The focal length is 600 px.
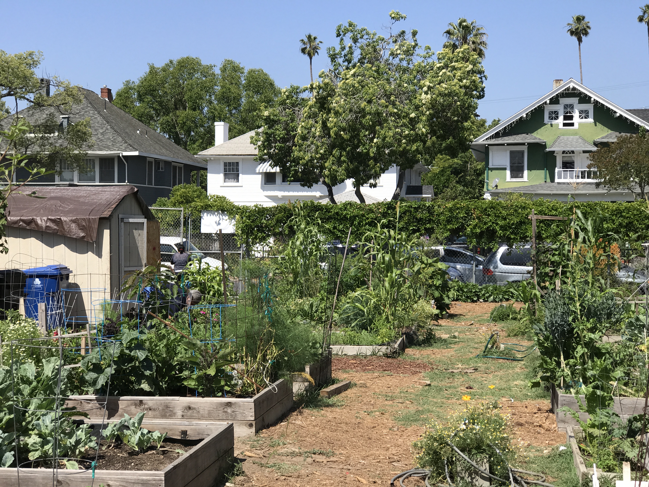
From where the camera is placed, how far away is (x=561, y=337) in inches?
245

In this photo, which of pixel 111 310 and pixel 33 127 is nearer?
pixel 111 310

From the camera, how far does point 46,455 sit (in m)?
3.94

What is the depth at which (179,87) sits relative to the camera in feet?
158

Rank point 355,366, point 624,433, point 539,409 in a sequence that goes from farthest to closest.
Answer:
point 355,366 → point 539,409 → point 624,433

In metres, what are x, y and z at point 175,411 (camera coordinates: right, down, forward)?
(-1.32, 1.48, 5.34)

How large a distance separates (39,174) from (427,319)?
7.90 meters

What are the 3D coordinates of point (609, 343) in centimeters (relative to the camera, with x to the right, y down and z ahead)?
(294, 103, 623)

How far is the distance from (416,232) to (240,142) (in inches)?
766

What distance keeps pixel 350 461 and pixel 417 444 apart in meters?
0.66

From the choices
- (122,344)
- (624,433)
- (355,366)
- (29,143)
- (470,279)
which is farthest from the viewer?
(29,143)

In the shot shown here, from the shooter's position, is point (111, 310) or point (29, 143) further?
point (29, 143)

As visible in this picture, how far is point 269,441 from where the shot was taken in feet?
17.8

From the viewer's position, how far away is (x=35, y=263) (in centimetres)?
1212

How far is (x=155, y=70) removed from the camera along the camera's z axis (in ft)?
158

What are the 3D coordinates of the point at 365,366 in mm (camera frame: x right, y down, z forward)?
(606, 1803, 8867)

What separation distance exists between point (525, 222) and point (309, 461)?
13907mm

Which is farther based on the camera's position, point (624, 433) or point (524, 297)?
point (524, 297)

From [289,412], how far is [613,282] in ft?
27.0

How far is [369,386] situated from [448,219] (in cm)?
1088

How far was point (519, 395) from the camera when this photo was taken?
7340 millimetres

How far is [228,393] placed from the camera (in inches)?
230

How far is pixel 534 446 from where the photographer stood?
5477 millimetres
